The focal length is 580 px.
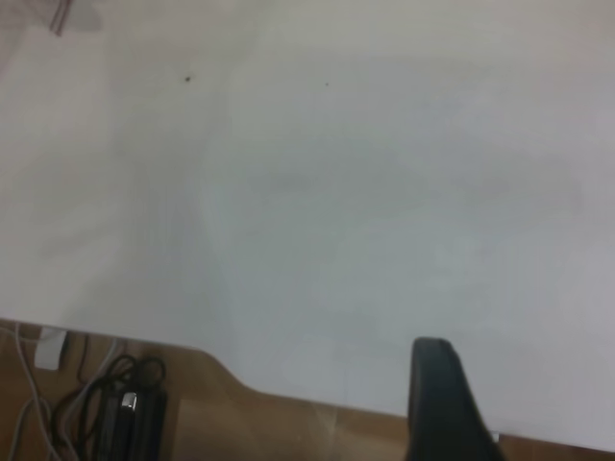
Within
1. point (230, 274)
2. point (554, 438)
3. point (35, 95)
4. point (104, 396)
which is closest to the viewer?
point (554, 438)

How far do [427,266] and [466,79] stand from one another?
0.172 metres

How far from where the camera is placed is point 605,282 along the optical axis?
438 mm

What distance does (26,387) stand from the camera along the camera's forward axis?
150.7cm

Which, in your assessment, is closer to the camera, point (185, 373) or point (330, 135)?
point (330, 135)

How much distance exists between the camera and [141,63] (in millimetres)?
557

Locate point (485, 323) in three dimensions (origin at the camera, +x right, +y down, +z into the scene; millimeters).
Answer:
(137, 66, 440)

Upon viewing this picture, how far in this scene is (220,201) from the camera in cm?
50.1

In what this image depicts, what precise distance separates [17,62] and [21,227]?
17.5 centimetres

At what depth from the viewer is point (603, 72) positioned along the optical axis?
0.491 meters

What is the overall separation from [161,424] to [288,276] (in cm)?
113.1

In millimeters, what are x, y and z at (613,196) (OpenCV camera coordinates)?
(241, -30, 458)

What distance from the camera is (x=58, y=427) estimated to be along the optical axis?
4.792 feet

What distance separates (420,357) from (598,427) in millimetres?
361

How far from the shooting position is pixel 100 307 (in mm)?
485

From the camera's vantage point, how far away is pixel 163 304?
478 mm

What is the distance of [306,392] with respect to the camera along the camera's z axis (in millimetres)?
441

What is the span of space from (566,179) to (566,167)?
1.0cm

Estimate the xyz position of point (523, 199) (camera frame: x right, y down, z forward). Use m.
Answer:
(0.175, -0.029, 0.467)

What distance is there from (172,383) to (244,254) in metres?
1.121

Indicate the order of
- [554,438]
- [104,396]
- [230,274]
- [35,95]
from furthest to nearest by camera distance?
[104,396] > [35,95] > [230,274] > [554,438]

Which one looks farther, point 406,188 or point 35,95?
point 35,95

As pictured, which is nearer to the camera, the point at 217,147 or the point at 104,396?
the point at 217,147
